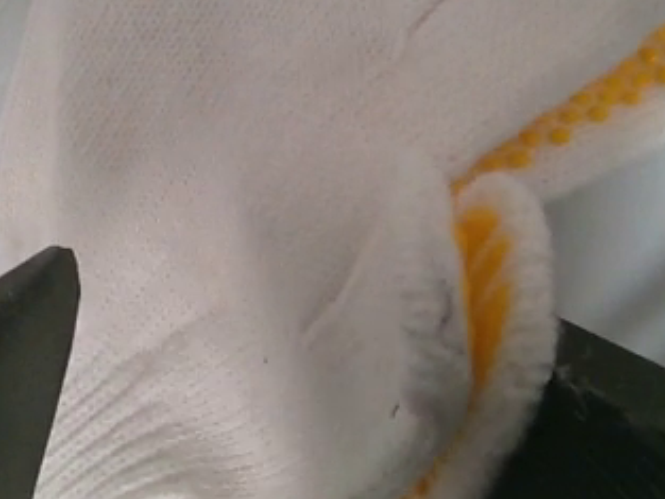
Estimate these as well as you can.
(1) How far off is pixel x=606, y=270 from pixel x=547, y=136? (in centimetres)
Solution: ~2.8 cm
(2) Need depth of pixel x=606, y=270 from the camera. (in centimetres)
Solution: ~14.1 cm
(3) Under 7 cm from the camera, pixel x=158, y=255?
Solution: No
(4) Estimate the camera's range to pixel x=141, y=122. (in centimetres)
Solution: ~14.5 cm
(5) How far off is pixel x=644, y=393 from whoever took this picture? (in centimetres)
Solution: ~8.7 cm
